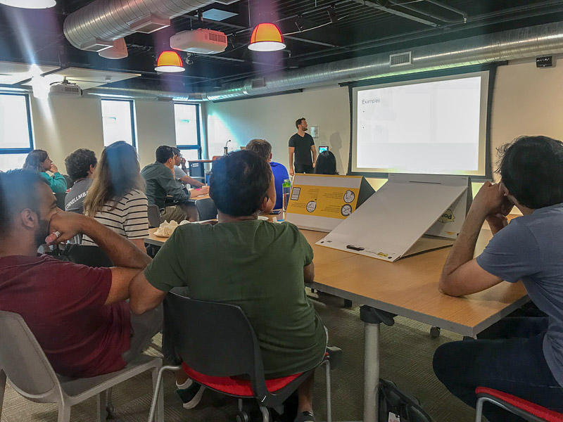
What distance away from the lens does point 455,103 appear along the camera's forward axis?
5.97m

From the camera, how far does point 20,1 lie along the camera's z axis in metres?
2.93

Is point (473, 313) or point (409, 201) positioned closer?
point (473, 313)

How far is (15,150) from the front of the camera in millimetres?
7781

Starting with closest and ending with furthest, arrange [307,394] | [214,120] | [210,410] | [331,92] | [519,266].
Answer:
[519,266]
[307,394]
[210,410]
[331,92]
[214,120]

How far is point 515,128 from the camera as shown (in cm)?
551

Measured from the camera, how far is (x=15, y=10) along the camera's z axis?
5070 millimetres

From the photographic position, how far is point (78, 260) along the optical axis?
6.86 ft

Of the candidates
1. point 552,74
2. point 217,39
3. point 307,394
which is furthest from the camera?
point 552,74

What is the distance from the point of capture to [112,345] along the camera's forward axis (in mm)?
1450

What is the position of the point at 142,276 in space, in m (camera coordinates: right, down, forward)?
(-0.42, 0.20, 1.30)

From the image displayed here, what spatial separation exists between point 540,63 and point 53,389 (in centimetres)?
586

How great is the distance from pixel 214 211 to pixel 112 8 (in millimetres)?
2054

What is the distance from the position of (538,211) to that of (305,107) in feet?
23.4

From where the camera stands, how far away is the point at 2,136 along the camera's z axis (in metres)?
7.64

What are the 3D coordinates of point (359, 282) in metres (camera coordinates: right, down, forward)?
(0.29, 0.27, 1.59)

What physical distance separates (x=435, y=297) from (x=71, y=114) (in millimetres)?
8458

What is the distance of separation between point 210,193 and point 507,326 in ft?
4.20

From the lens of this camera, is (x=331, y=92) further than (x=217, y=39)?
Yes

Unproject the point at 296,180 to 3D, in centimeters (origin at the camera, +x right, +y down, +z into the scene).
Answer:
(10, -20, 276)

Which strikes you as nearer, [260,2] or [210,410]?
[210,410]

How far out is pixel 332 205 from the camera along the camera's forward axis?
8.10ft

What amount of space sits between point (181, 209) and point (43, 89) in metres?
4.91
